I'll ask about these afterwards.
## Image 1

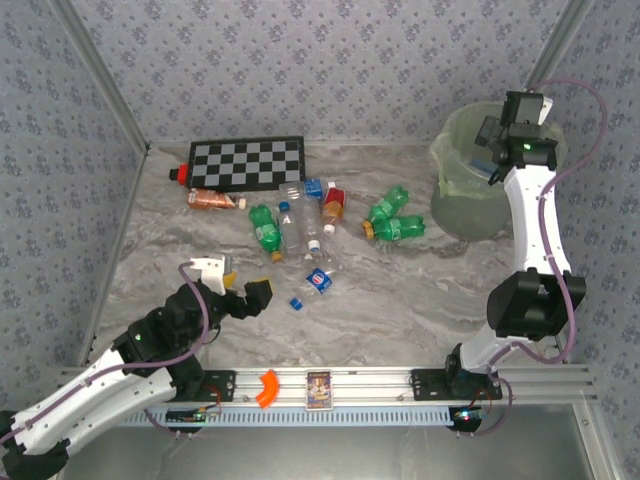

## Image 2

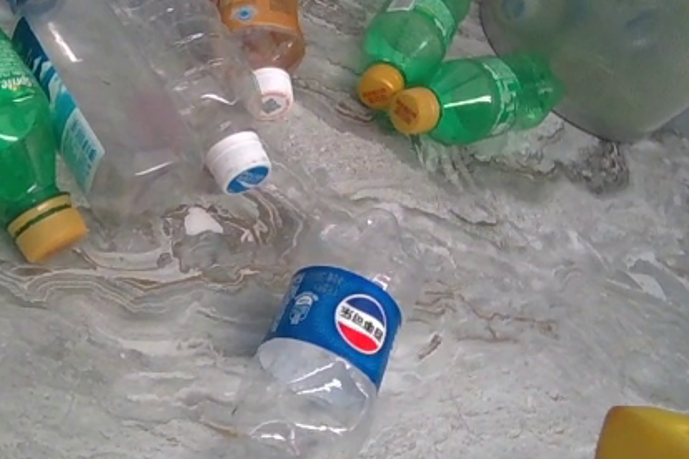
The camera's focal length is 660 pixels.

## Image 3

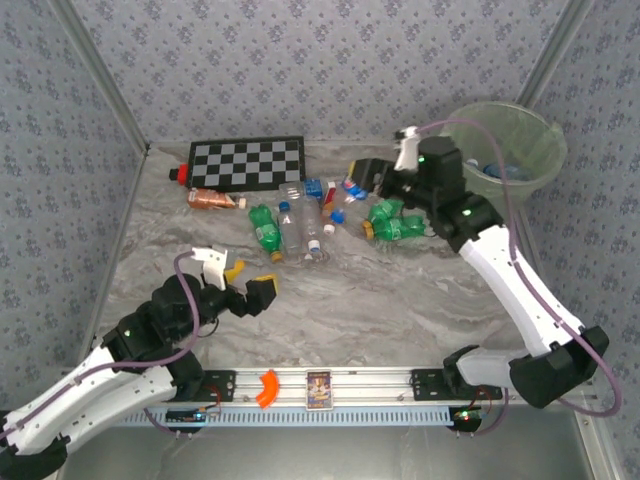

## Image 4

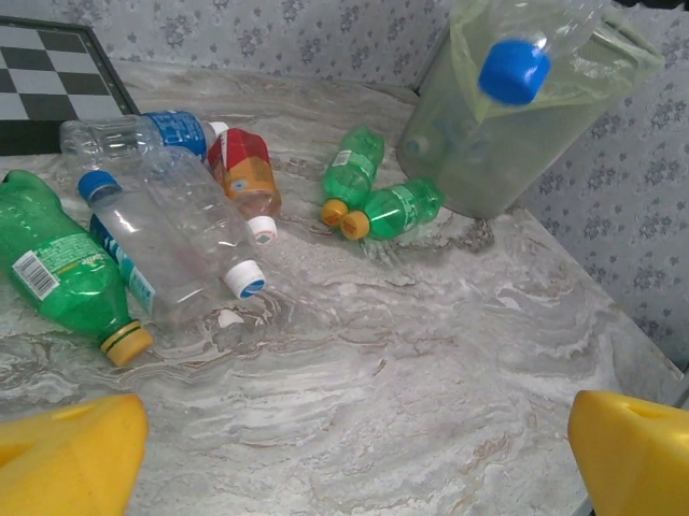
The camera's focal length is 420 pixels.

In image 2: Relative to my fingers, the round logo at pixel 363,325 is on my right.
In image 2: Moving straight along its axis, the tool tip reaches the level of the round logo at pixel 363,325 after 7 in.
